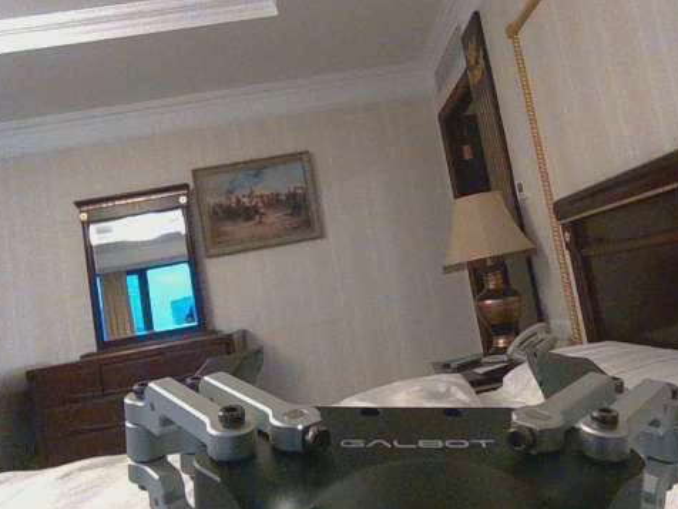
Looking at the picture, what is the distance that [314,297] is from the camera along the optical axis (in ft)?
12.197

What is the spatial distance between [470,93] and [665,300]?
78.94 inches

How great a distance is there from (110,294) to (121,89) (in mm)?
1298

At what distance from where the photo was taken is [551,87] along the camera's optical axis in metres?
2.052

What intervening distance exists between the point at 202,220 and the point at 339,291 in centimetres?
101.7

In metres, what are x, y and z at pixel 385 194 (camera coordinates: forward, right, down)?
(3.790, 0.318, -0.407)

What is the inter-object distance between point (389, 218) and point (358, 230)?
8.92 inches

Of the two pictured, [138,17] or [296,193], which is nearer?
[138,17]

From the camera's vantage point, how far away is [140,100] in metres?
3.741

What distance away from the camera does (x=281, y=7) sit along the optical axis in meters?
2.856

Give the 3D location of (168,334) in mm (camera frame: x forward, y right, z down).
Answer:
(3629, -1074, 505)

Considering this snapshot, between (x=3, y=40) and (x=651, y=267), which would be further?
(x=3, y=40)

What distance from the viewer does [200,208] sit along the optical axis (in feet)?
12.283

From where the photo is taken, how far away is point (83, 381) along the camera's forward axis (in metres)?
3.179

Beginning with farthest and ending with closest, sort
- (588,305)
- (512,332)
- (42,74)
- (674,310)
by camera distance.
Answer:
(42,74) → (512,332) → (588,305) → (674,310)

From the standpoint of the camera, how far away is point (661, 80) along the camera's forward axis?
55.75 inches

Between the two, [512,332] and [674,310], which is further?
[512,332]

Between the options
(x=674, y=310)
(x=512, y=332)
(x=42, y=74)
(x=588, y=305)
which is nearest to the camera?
(x=674, y=310)

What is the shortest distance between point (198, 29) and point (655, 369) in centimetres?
267.7

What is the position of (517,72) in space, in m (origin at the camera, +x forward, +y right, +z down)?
(2.345, 0.773, -0.789)

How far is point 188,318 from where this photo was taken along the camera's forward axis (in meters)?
3.662

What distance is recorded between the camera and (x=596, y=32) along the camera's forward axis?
168.1cm

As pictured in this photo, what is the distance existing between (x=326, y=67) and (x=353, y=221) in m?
1.039
